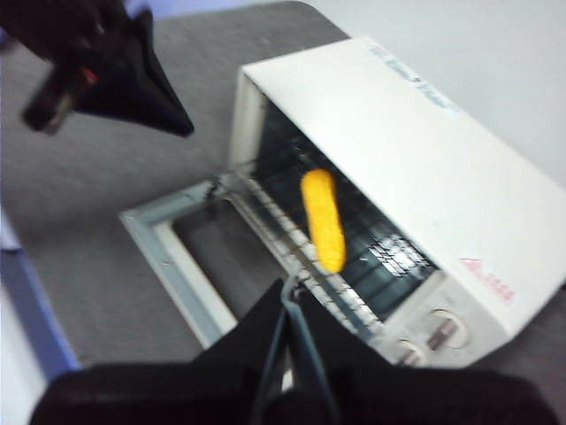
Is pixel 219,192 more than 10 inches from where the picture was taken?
Yes.
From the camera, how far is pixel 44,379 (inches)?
15.5
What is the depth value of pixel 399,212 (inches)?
13.8
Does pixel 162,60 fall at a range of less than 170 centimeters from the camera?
Yes.
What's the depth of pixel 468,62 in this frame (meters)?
0.752
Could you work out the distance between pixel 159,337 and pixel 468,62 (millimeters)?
707
